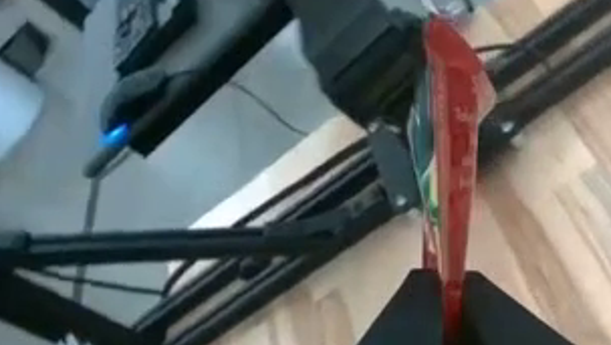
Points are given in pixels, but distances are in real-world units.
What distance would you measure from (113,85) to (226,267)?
16.70 inches

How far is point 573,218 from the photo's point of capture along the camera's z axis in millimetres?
444

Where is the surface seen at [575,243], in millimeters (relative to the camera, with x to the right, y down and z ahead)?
(187, 49, 433)

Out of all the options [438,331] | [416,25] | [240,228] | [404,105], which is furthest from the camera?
[240,228]

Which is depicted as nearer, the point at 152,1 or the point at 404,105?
the point at 404,105

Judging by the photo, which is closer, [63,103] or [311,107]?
[311,107]

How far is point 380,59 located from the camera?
0.467 m

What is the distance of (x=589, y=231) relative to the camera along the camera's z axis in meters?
0.430

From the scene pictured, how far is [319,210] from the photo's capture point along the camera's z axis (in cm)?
62.9

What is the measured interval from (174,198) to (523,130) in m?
2.302

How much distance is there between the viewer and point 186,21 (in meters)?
0.985

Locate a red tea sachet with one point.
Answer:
(446, 138)

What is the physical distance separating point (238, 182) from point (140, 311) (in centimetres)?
177.1

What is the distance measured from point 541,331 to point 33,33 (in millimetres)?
5491

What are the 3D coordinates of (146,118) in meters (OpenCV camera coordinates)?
(-0.208, -0.072, 0.904)

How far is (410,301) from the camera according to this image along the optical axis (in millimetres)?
91

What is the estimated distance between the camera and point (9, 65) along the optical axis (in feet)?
14.924

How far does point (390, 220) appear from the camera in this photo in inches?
22.52
